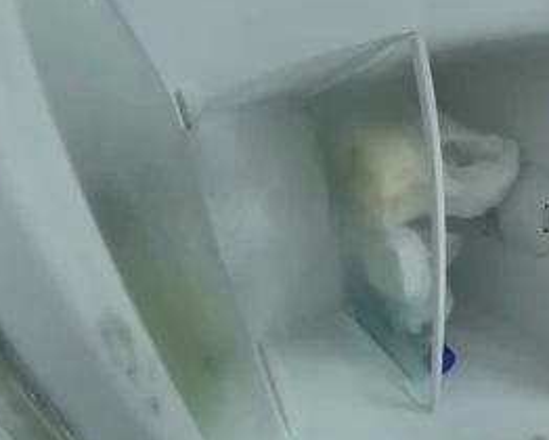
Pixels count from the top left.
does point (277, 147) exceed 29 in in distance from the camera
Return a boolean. False
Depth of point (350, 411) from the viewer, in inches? 14.3
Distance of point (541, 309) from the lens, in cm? 37.1
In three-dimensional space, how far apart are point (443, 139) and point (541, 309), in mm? 278
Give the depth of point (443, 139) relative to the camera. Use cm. 39.1
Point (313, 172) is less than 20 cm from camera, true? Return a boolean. False
